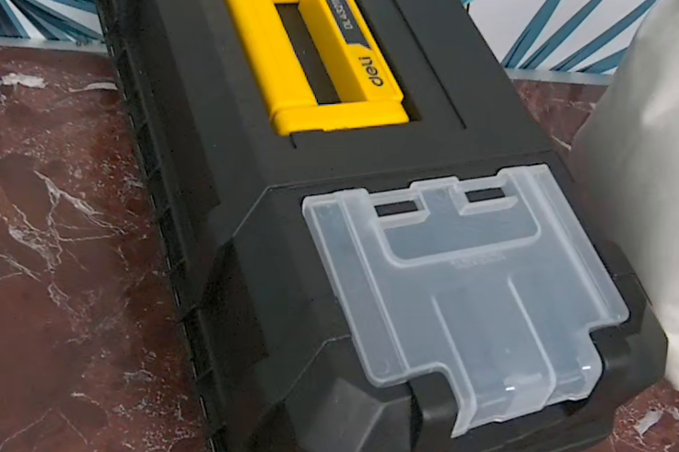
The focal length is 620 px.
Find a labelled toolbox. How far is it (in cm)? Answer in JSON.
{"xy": [421, 333], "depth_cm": 24.2}
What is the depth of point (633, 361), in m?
0.265
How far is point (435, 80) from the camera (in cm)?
32.4
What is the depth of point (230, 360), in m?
0.276
